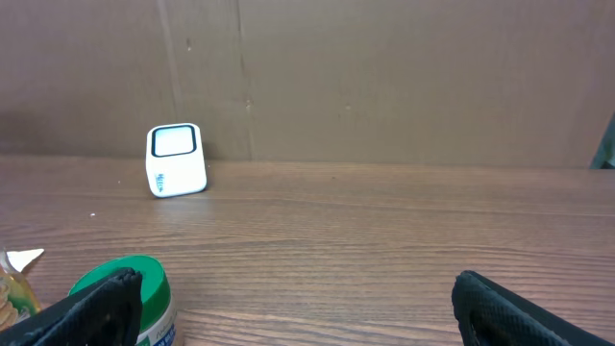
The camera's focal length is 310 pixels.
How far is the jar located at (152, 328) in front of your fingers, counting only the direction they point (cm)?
8.5
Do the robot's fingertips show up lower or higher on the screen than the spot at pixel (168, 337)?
higher
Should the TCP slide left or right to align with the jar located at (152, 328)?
left
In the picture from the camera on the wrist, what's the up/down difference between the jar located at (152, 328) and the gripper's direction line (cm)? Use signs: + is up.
-12.6
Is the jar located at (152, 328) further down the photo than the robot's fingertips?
yes
